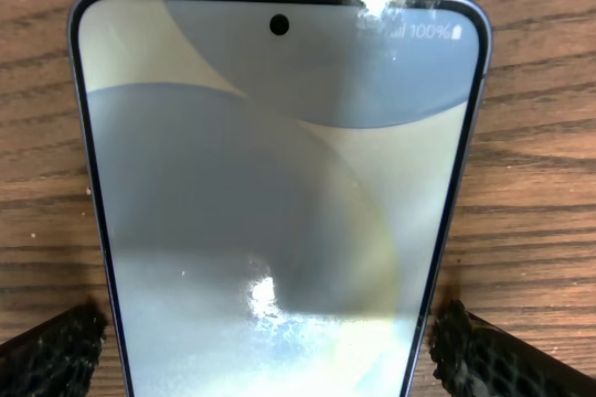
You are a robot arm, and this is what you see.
Seen from the wrist camera, the phone at (279,114) is offset from the fingertips by 0.2 centimeters to the right.
In the tool frame, the up-or-down offset from the tool line to the phone at (279,114) is 5.7 centimeters up.
